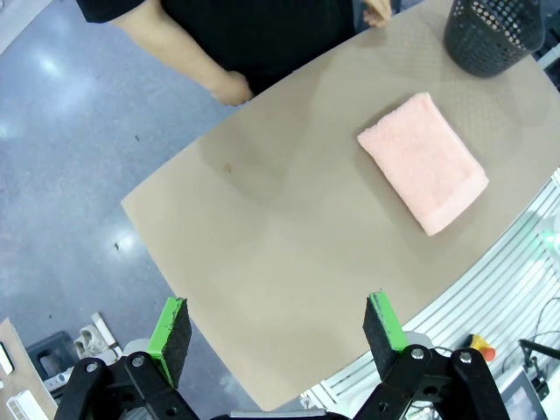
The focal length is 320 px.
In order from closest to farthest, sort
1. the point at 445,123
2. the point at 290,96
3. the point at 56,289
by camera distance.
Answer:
the point at 445,123
the point at 290,96
the point at 56,289

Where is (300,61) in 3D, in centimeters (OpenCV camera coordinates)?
(5.3, -38.4, 73.0)

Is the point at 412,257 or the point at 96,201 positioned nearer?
the point at 412,257

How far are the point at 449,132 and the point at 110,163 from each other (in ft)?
5.647

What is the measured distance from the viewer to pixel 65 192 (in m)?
1.669

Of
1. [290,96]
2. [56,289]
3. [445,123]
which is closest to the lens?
[445,123]

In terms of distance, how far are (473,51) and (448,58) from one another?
4.40 inches

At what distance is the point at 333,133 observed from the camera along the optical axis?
677 millimetres

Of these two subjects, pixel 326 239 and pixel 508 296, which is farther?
pixel 508 296

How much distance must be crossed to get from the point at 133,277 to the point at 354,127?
1.433 metres

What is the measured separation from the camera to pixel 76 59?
1.778 meters

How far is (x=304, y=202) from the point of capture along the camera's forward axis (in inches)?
26.21

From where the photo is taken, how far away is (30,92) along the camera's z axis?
1790 mm

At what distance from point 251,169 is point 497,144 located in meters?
0.607

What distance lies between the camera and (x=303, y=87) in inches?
27.33

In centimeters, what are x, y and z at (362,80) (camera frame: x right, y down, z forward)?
(19.6, -31.6, 68.5)

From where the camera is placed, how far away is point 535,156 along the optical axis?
633mm

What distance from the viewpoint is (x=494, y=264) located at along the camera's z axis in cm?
75.1

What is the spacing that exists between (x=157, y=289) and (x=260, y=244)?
1143mm

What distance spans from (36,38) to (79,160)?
1.501 metres

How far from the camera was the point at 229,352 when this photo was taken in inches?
25.37

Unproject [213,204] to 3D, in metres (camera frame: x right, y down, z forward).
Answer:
(-0.144, -0.024, 0.680)

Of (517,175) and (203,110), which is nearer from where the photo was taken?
(517,175)
